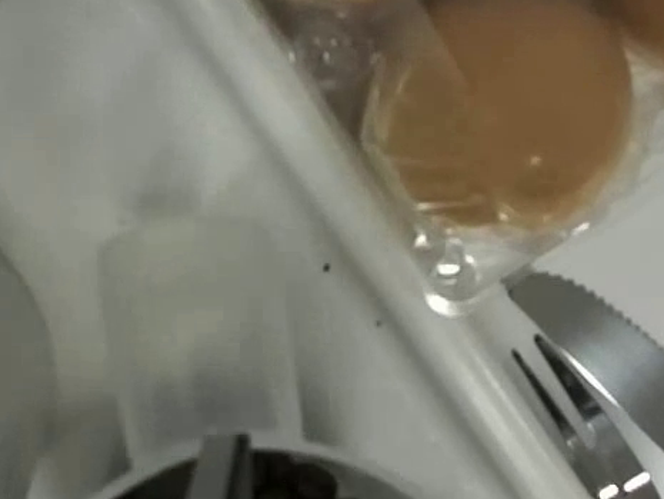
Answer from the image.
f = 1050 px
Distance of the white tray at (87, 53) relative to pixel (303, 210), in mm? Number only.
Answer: 52
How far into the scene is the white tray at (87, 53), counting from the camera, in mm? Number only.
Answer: 208
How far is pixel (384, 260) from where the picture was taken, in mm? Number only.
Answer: 200
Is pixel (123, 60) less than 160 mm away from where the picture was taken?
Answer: Nope
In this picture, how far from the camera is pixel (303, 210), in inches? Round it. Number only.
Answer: 9
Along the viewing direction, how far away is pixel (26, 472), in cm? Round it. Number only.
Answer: 18
